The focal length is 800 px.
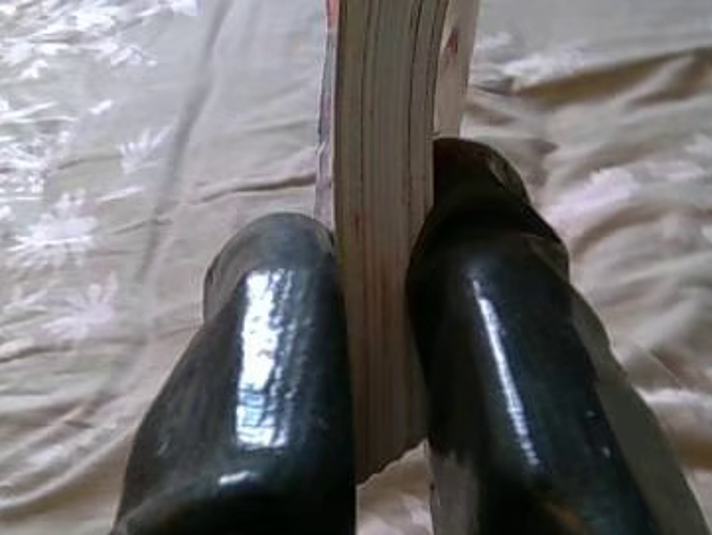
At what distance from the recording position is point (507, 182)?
0.255 feet

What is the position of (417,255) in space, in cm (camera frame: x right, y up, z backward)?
(0.6, 0.1, -7.4)

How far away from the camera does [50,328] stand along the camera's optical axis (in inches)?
22.60

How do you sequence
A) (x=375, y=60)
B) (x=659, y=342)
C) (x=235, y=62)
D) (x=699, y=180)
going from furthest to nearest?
(x=235, y=62)
(x=699, y=180)
(x=659, y=342)
(x=375, y=60)

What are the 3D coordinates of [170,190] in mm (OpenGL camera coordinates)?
(-154, 62, -647)

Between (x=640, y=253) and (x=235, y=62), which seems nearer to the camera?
(x=640, y=253)

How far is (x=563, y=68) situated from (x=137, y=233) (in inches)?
14.09

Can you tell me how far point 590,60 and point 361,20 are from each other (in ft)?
1.940

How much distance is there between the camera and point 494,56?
2.124 ft

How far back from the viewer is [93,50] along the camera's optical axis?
32.93 inches

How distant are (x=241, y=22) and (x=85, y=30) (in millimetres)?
198

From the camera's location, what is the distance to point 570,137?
56.9 cm

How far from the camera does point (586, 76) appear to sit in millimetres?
604

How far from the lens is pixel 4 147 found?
29.87 inches

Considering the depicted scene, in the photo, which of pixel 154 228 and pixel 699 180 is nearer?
pixel 699 180

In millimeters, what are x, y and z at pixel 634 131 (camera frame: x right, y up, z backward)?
(196, 96, -557)

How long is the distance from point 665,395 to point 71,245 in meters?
0.462

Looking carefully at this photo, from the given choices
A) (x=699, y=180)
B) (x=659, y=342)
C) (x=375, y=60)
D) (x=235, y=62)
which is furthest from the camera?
(x=235, y=62)

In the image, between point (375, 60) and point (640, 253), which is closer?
point (375, 60)

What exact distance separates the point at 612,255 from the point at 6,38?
74.5 centimetres

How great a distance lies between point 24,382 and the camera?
54.4 centimetres

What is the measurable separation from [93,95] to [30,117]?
2.68 inches

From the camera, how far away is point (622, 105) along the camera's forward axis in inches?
22.68
